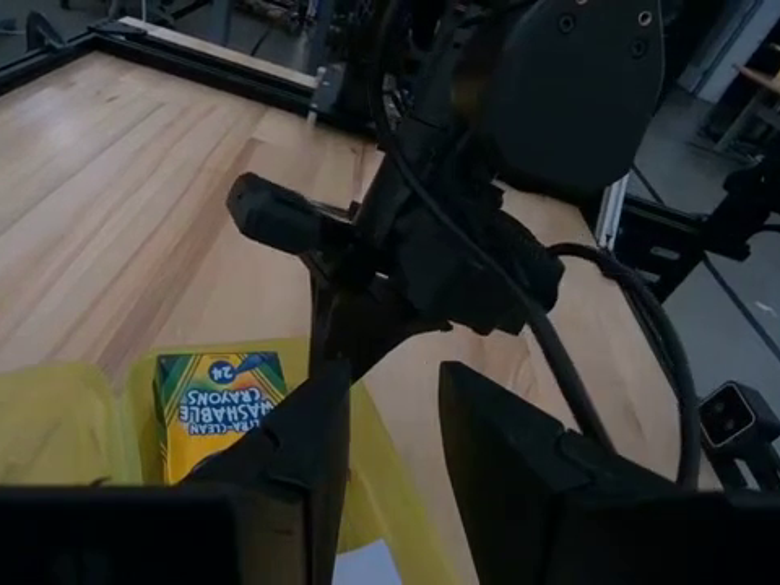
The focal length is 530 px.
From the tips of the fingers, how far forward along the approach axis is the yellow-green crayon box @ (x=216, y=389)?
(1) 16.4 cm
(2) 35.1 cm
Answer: (1)
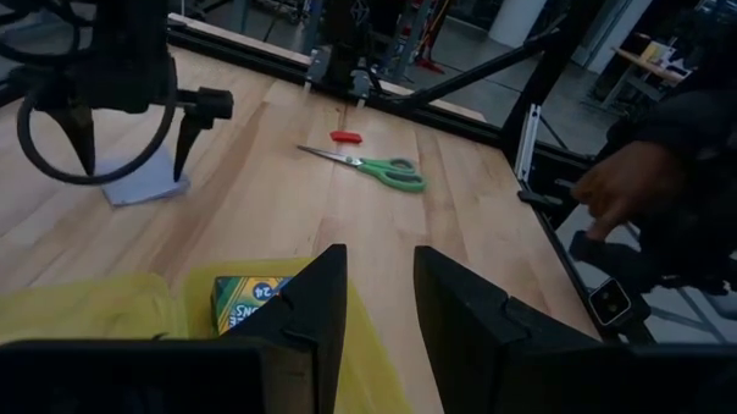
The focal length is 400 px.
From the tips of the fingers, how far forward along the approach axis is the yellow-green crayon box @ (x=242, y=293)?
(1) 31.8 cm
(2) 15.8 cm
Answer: (2)
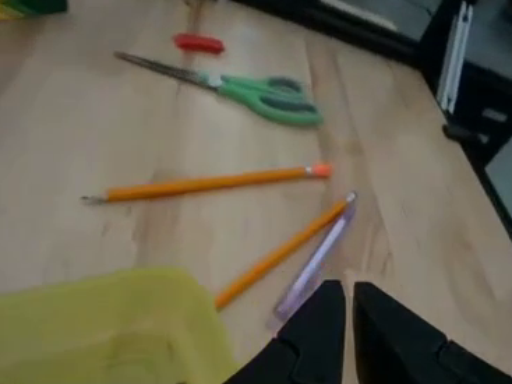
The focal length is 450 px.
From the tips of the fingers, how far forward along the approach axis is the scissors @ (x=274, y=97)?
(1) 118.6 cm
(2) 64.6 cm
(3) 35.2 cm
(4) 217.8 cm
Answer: (3)
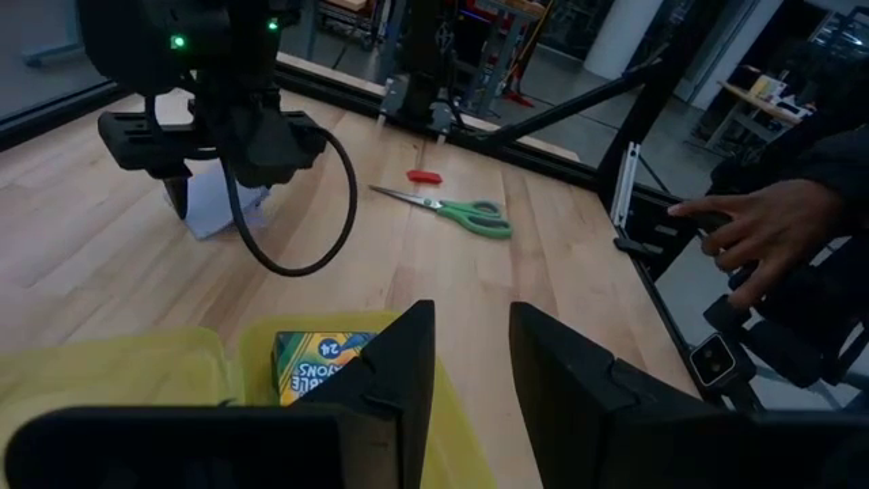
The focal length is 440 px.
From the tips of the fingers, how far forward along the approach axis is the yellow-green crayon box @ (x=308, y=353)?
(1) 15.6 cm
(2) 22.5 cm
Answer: (1)
